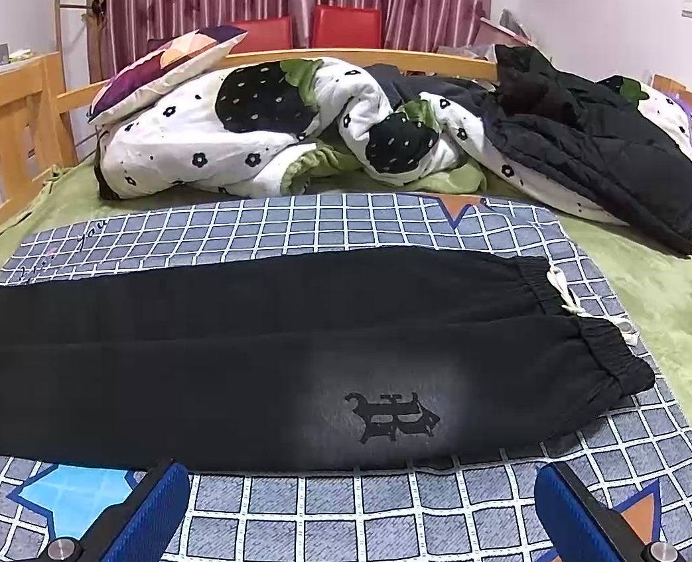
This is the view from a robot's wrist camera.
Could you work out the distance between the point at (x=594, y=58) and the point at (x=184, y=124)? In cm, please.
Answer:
Roughly 179.3 centimetres.
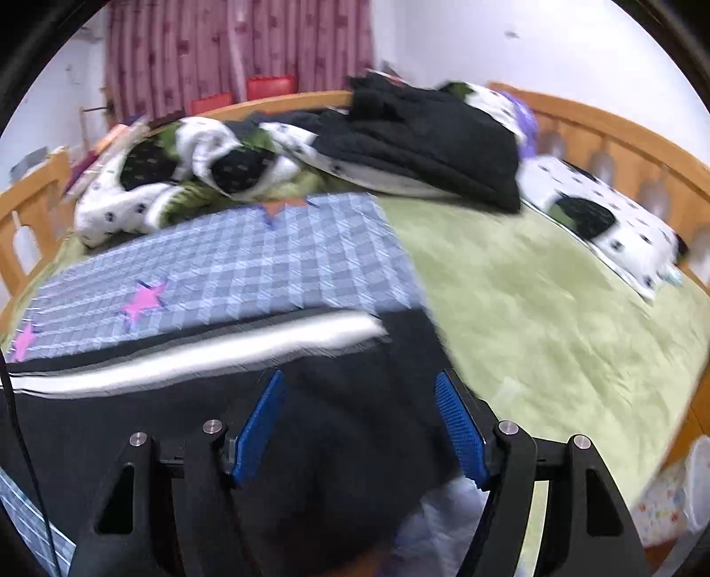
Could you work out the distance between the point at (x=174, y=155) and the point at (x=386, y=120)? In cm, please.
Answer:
Roughly 52.5 centimetres.
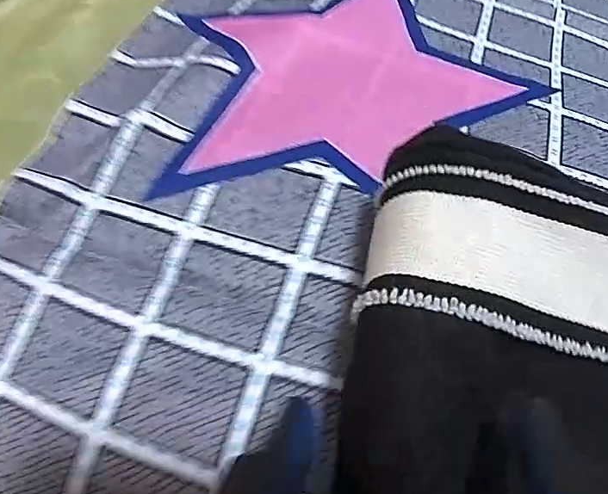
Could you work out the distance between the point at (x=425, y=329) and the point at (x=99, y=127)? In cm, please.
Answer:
Roughly 15.9 centimetres.
